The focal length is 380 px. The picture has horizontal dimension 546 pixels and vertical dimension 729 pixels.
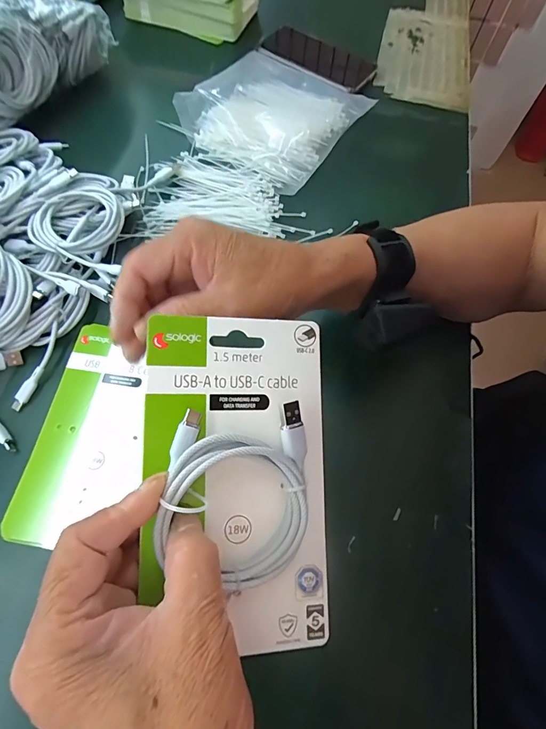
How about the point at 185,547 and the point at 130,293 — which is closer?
the point at 185,547

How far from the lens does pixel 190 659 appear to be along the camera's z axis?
14.5 cm

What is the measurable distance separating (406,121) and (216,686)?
1.912 ft

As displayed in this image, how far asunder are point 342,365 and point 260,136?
281mm

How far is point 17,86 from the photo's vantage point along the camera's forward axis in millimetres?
403

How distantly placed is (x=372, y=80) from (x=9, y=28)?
0.42 m

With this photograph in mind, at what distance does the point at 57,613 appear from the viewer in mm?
143

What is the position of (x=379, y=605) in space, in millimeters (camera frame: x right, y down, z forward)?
(79, 178, 284)

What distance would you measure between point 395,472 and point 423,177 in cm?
35.0

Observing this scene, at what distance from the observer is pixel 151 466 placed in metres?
0.20

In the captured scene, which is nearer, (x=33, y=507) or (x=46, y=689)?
(x=46, y=689)

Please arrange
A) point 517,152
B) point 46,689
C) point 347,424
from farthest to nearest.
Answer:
point 517,152 → point 347,424 → point 46,689

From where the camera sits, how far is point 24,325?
32.9 centimetres

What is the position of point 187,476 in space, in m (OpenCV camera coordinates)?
(-0.042, 0.056, 0.191)

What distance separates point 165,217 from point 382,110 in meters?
0.32

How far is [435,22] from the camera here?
1.875 feet

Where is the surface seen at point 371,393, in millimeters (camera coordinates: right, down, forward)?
(97, 28, 376)

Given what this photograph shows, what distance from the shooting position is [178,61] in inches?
23.22

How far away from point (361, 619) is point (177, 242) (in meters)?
0.29

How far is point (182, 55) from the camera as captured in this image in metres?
0.58

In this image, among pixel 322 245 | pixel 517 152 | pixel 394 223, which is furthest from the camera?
pixel 517 152

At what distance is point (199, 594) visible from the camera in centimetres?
16.0

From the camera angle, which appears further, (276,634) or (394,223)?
(394,223)
